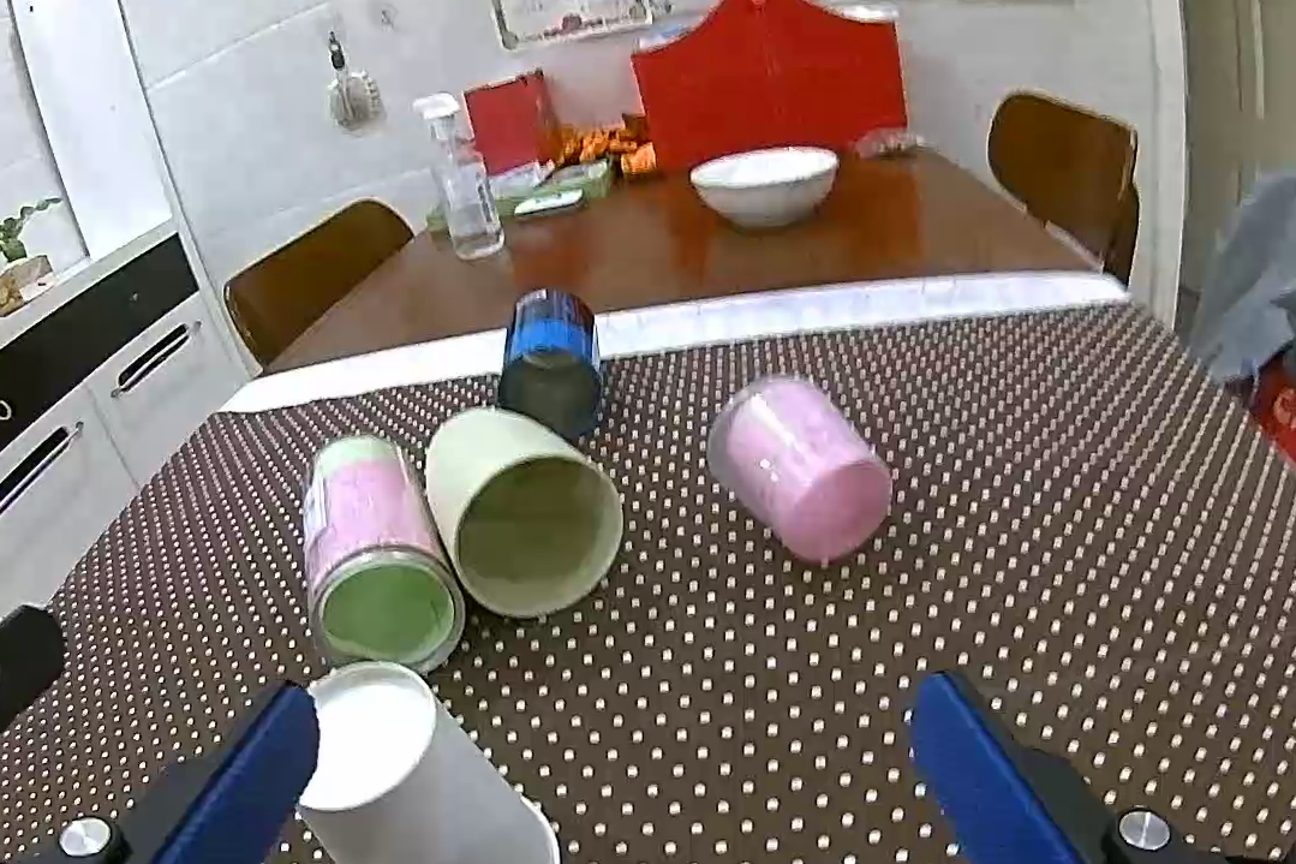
The pink cup at pixel [787, 452] — how wide is it in reality?
=> About 0.059 m, judging by the image.
Estimate the physical length of the pink cup at pixel [787, 452] from the picture.
=> Somewhere around 0.090 m.
which is deeper the pink cup at pixel [787, 452] or the blue can
=> I think the blue can.
